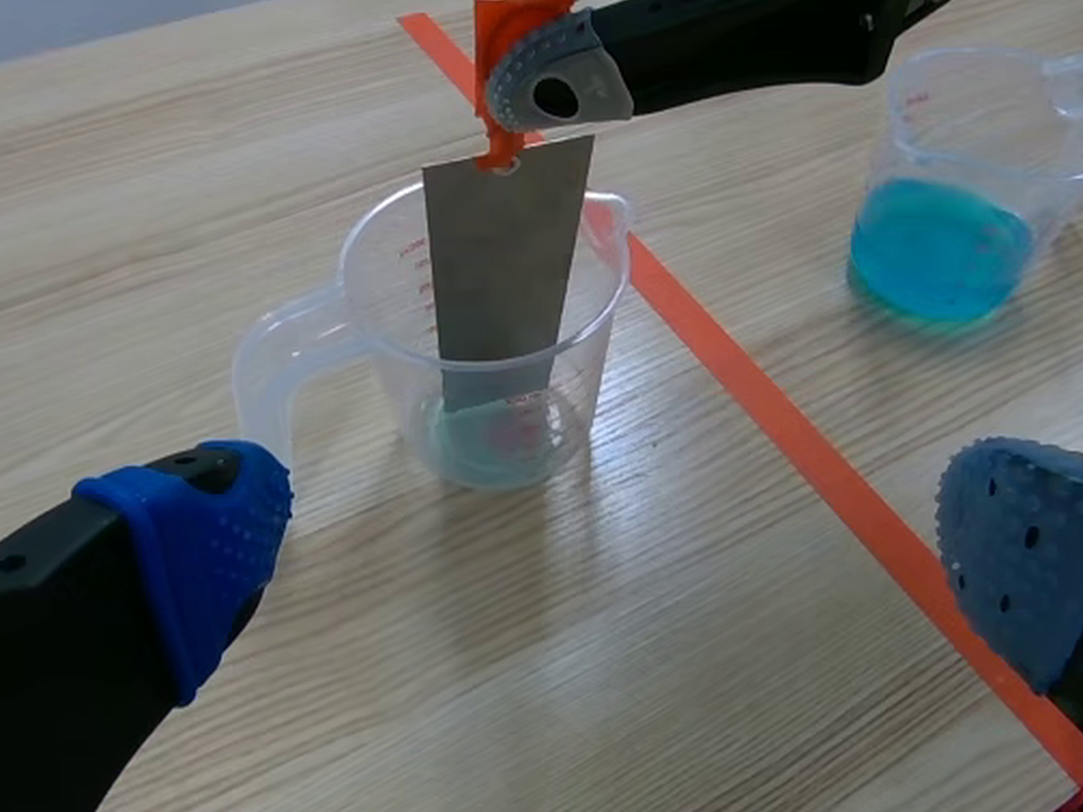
narrower than 17 centimeters, the blue-solution cup at pixel 1002,136? Answer yes or no.
Answer: yes
The length of the blue-solution cup at pixel 1002,136 is what in centimetres?
Answer: 11.1 centimeters
Camera distance of the blue-solution cup at pixel 1002,136 in centimetres?
Answer: 36.8 centimeters
